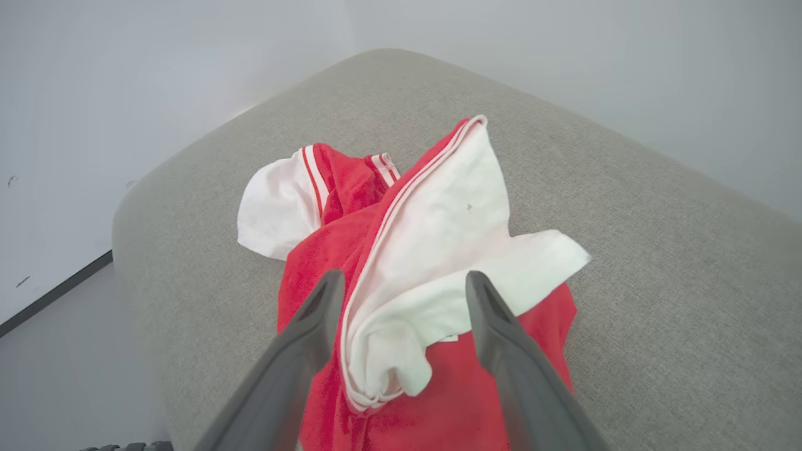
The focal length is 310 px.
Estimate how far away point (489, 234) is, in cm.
15.5
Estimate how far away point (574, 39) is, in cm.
41.6
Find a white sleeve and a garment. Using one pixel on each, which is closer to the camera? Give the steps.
White sleeve: pixel (279, 205), depth ≈ 26.6 cm
Garment: pixel (410, 229), depth ≈ 14.0 cm
Comparison: 14.0 < 26.6
Closer to the camera: garment
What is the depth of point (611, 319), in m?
0.198
